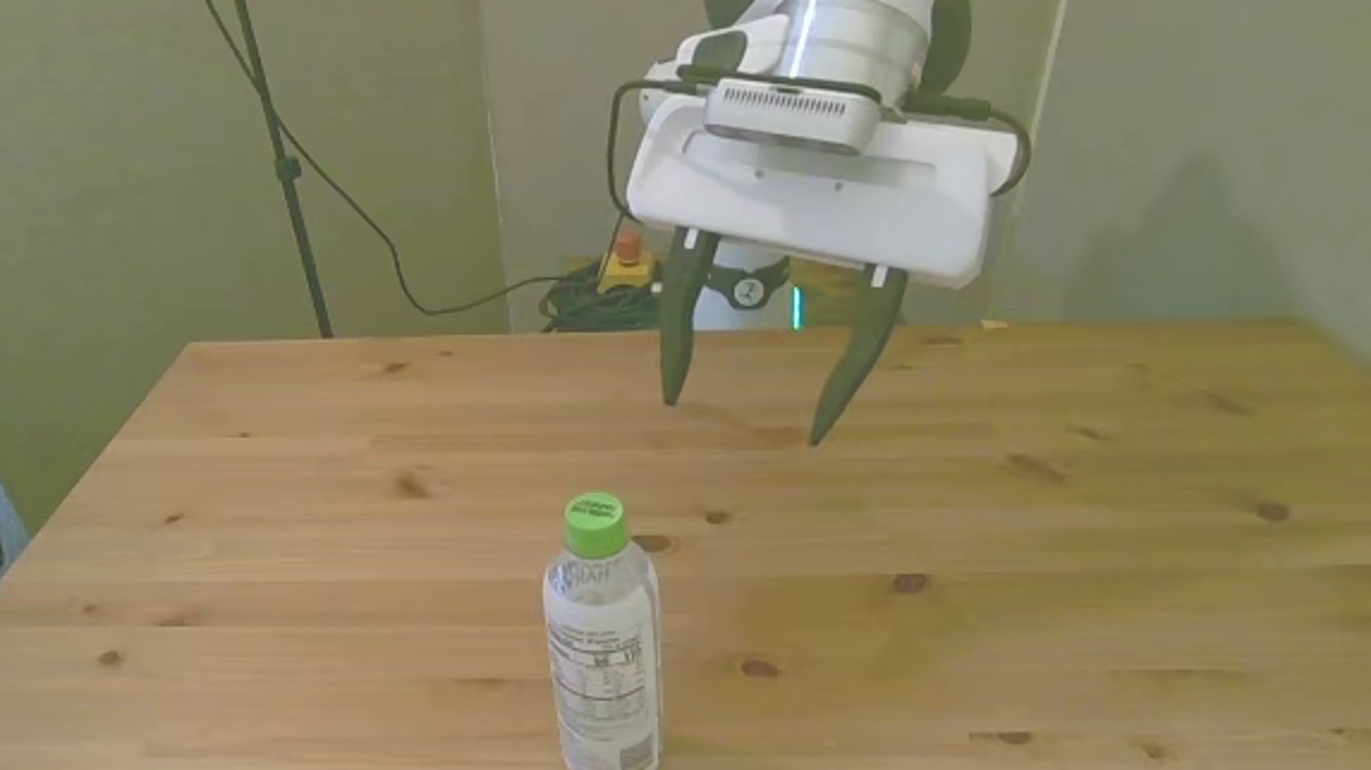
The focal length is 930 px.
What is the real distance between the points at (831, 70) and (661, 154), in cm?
10.7
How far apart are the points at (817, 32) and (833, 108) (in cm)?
3.9
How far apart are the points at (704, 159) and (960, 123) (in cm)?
13.5
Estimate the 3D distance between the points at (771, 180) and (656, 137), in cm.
7.4
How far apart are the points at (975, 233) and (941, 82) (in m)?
0.189
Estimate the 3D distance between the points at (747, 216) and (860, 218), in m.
0.061
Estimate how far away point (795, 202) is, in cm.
49.9
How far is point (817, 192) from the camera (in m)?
0.495
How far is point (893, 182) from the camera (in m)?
0.478
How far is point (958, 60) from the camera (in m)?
0.597
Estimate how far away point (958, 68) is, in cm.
60.5
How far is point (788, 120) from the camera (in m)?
0.493
